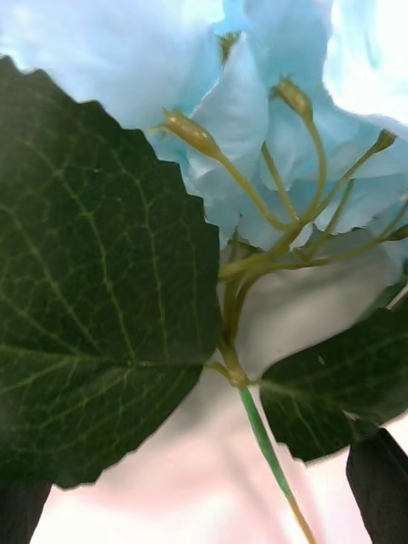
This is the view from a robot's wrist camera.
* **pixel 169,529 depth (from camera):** 127 mm
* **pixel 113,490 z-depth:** 124 mm
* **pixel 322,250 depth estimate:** 128 mm
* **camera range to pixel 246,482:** 130 mm
